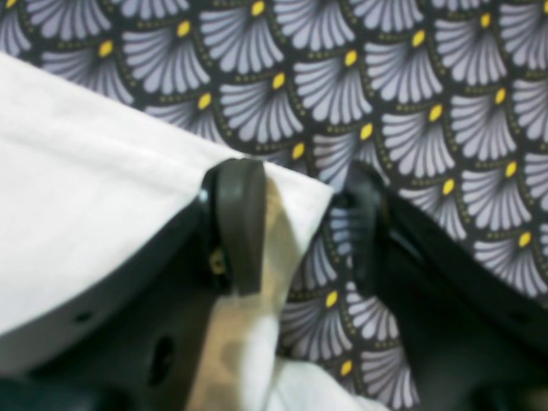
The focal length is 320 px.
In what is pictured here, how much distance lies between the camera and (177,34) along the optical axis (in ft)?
0.373

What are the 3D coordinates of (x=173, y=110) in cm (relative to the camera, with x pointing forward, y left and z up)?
(11.4, 3.4, 3.2)

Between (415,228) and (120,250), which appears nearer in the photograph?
(415,228)

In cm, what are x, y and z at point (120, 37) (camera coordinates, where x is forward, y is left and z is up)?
(11.4, 5.1, 5.7)

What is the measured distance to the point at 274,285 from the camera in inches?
4.23

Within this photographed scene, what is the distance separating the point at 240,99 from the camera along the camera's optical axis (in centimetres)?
11.4

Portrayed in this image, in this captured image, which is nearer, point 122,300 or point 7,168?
point 122,300

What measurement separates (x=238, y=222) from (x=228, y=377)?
5.2 centimetres

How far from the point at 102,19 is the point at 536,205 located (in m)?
0.169

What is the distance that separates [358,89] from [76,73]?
0.096 meters

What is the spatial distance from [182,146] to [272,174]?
3.3 centimetres

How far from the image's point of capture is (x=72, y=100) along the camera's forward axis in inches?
4.46

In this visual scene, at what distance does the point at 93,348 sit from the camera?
0.053m

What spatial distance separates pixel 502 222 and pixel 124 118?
0.461 ft

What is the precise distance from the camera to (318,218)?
4.31 inches

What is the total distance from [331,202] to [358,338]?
0.050 meters

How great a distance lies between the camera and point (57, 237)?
0.361 feet

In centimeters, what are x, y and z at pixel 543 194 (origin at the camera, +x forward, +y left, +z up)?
(11.3, -10.3, 0.4)

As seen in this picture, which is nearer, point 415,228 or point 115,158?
point 415,228

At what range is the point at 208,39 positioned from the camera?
114mm

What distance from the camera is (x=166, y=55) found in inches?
4.48
